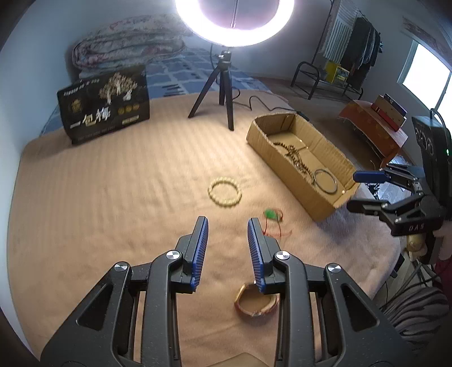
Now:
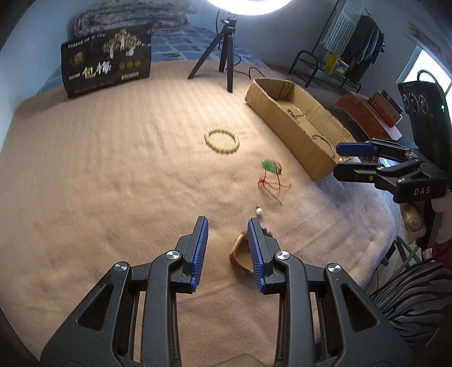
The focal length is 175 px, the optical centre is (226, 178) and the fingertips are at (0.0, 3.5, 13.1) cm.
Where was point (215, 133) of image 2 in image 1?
[217, 185]
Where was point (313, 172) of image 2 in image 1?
[314, 214]
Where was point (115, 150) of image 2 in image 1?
[124, 208]
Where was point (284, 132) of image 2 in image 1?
[285, 177]
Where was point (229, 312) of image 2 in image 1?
[235, 345]
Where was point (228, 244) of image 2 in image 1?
[232, 292]
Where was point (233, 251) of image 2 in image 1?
[237, 300]
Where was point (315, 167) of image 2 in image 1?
[315, 211]
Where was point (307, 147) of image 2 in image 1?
[308, 193]
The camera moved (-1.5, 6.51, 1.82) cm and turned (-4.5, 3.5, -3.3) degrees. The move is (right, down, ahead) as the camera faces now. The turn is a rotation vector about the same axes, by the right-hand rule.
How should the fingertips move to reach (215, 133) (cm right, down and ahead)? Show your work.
Match in image 1: (217, 185)
Lens distortion: small
With the camera's turn undone = (217, 185) rotated by (4.5, -3.5, 3.3) degrees = (206, 170)
Disparity in y = 170 - 133 = 37 px
Pixels from centre = 170 - 178 = -8 px
Depth = (focal length × move down - pixels from centre × move ahead) / disparity = (175 × 6.51 - (-8) × 1.82) / 37 = (1139.25 - (-14.56)) / 37 = 1153.81 / 37 = 31.2 cm
Right of the camera ≈ -2.1 cm
Down from the camera ≈ -8.2 cm
From the fingertips = (right, down, depth) - fingertips = (-2.1, -8.2, 31.2) - (0.0, 3.5, 13.1) = (-2.1, -11.7, 18.1) cm
Between the fingers? no
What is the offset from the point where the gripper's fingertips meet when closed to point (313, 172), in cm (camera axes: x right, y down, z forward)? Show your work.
Match in image 1: (314, 214)
Lens distortion: too large to triangulate
Estimated depth ≈ 29.2 cm
Right of the camera ≈ 15.9 cm
Down from the camera ≈ -1.2 cm
From the fingertips = (right, down, depth) - fingertips = (15.9, -1.2, 29.2) - (0.0, 3.5, 13.1) = (15.9, -4.7, 16.1) cm
Between the fingers? no
